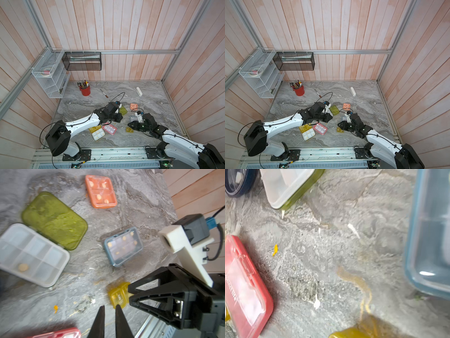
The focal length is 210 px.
The camera depth at the point at column 247, row 307 is 20.3cm.
Out of the point at column 360, row 263 and the point at column 267, row 241, closest to the camera is the point at column 360, row 263.
The point at column 403, row 278 appears at a camera distance of 13.7cm.
The depth of the point at column 257, row 270 is 23.4cm.
